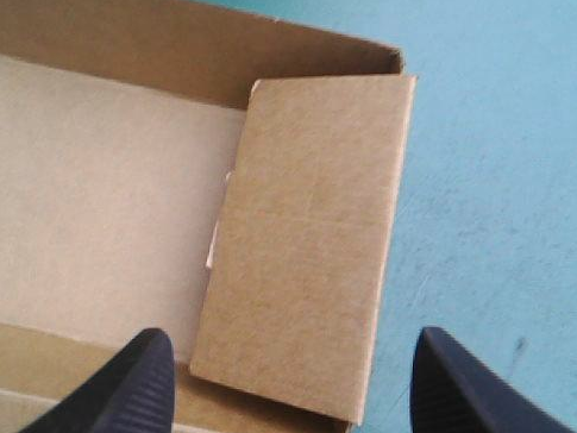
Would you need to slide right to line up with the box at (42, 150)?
No
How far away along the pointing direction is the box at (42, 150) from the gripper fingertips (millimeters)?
270 millimeters
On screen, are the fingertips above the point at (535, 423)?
Yes
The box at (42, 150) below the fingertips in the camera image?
No
